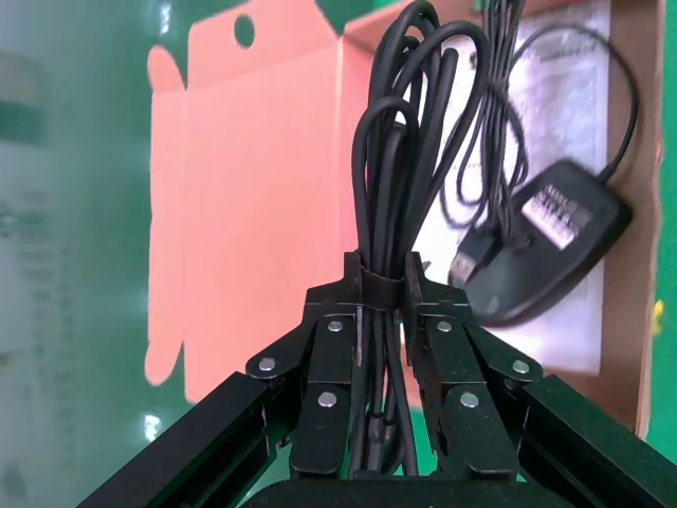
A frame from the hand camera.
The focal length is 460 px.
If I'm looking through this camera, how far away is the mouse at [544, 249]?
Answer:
Close to 244 millimeters.
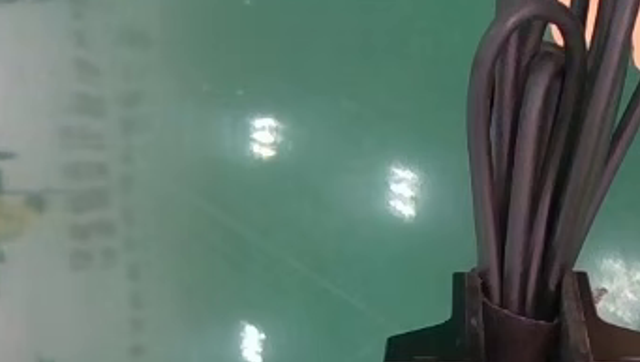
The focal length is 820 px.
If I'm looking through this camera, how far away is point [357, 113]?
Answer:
Close to 779 millimeters.
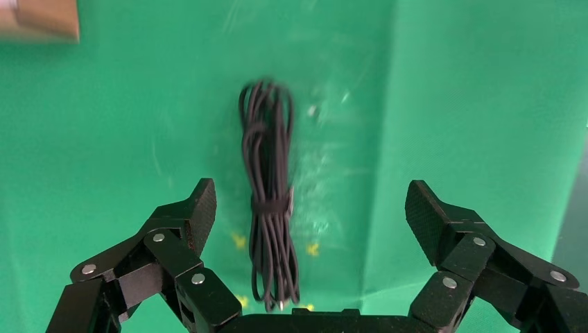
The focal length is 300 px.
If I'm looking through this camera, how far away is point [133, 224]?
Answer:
Close to 256 millimeters.
